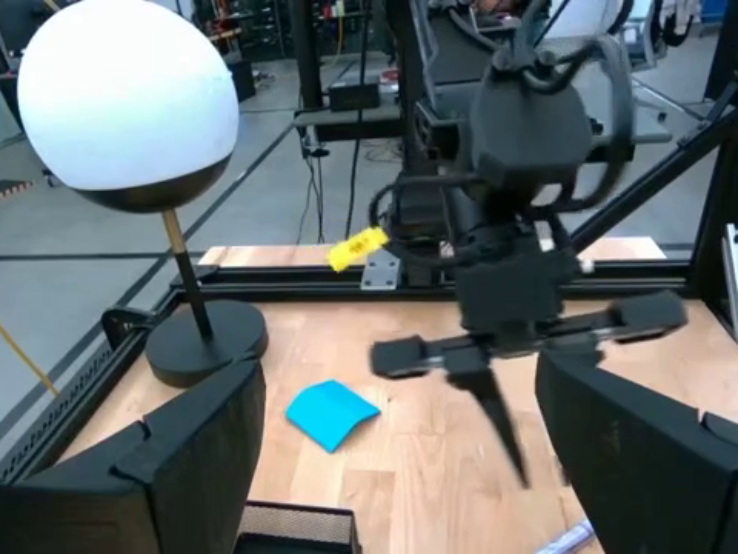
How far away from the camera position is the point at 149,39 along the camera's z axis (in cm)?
43.9

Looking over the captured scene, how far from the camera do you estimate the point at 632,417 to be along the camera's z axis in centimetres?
7.5

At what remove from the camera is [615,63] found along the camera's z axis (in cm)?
23.5

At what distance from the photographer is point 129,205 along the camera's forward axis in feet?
1.585

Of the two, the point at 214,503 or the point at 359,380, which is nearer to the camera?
the point at 214,503

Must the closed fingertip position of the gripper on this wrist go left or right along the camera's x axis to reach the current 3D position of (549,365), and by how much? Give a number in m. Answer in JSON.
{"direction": "right", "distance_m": 0.030}

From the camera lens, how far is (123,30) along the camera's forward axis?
0.431 meters

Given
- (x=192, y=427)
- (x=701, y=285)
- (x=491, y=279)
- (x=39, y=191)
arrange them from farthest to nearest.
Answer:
(x=39, y=191), (x=701, y=285), (x=491, y=279), (x=192, y=427)

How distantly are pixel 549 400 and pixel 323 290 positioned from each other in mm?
642

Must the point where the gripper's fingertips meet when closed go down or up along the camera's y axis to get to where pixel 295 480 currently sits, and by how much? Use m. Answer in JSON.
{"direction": "down", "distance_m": 0.173}

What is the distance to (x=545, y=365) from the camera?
0.345 feet

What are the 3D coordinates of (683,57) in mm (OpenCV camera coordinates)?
(2878, -2009, 4635)

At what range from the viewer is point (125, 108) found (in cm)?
43.2

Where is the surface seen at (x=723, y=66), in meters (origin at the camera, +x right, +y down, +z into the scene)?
(2.774, -1.645, 3.972)

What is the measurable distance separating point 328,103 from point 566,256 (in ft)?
3.407

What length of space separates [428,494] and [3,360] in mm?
2478

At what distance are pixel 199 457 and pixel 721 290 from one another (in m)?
0.743

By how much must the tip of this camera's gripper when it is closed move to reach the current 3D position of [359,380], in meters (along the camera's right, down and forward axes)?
(-0.019, 0.101, 0.471)

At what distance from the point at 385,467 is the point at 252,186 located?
3.565 meters

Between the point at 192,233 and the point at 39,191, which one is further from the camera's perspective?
the point at 39,191

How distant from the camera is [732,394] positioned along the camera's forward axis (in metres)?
0.519

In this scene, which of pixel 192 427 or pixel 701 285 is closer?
pixel 192 427

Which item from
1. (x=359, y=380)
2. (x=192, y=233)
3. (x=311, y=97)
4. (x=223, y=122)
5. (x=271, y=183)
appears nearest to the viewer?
(x=223, y=122)

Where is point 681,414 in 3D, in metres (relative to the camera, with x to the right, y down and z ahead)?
(0.046, 0.020, 0.074)

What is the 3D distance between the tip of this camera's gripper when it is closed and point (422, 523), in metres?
0.366

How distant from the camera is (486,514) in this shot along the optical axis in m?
0.423

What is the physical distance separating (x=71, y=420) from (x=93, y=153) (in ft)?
0.987
